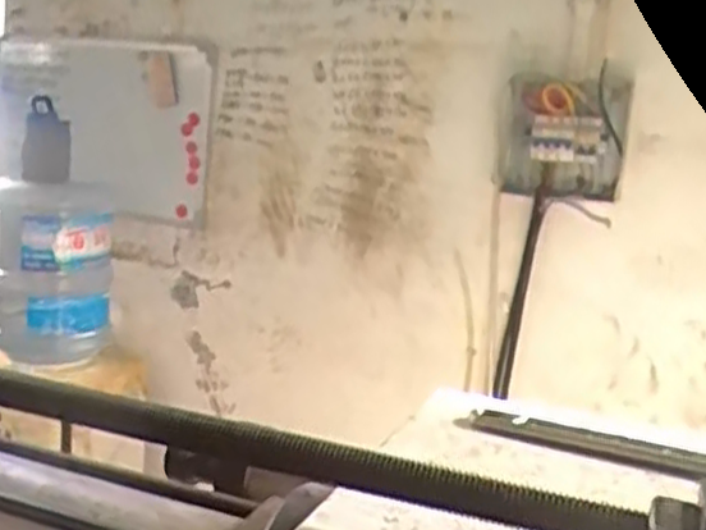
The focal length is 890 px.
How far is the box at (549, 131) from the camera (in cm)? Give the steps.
Edges: (499, 136), (626, 136)
True span ≈ 20.7 cm
Span in pixels = 626 − 499 = 127 px
Depth = focal length × true span / span in pixels = 890 × 20.7 / 127 = 145.1 cm
